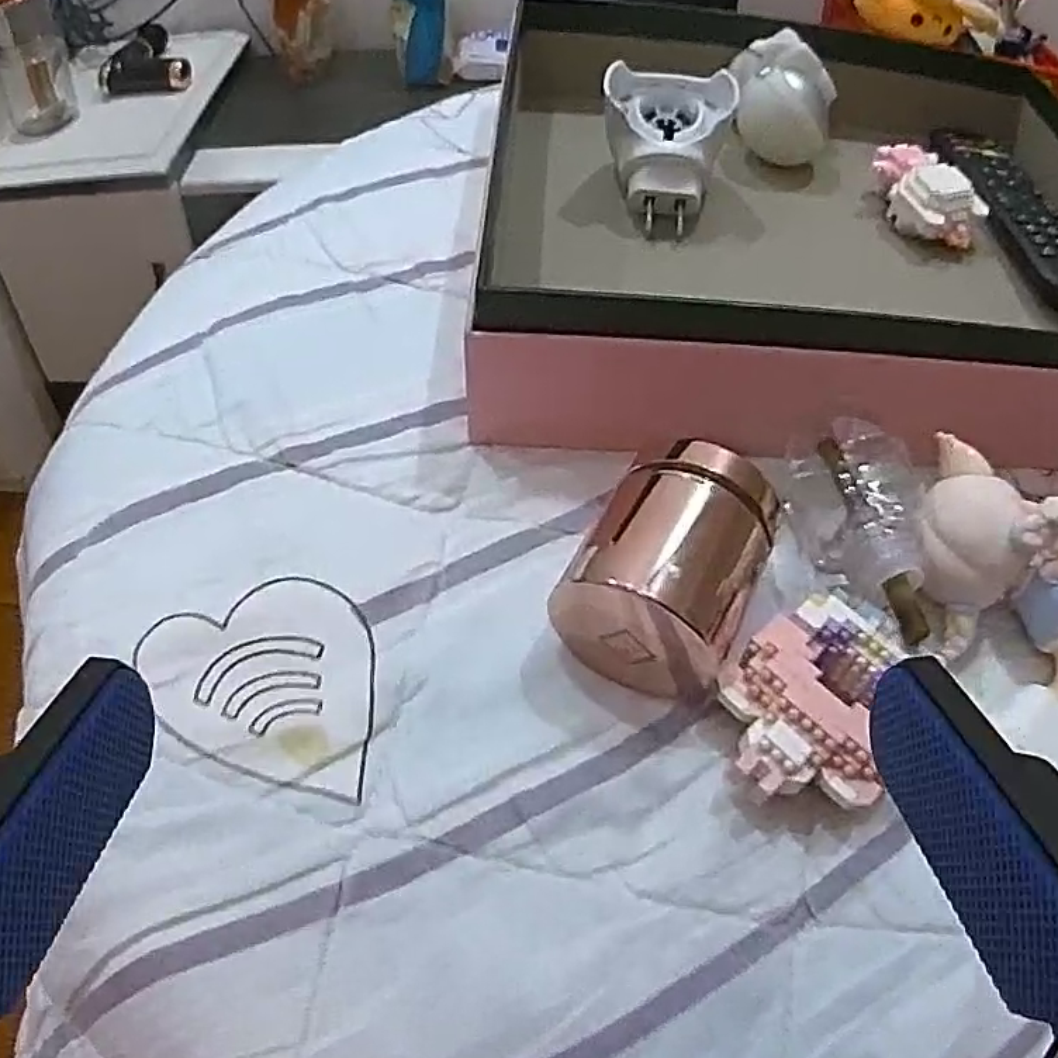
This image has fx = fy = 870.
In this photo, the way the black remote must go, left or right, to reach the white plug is left.
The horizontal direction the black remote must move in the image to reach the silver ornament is left.
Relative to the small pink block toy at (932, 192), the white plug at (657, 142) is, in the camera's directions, 12.3 centimetres left, 1.2 centimetres up and 0.2 centimetres back.
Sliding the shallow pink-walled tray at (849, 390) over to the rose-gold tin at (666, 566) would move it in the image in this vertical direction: down.
